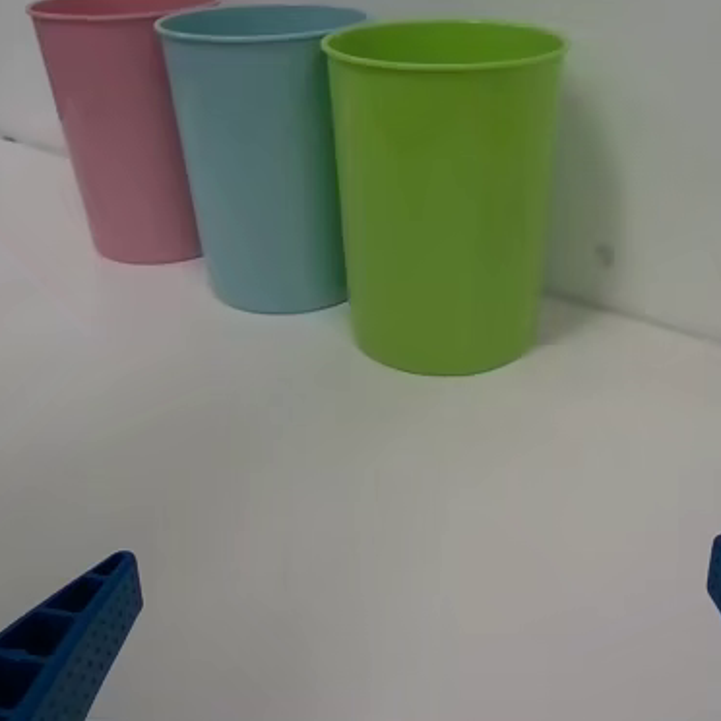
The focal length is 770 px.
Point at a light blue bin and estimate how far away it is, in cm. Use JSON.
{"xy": [260, 152], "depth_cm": 56.7}
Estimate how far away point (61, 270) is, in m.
0.716
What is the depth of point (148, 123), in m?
0.654
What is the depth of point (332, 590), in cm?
39.8
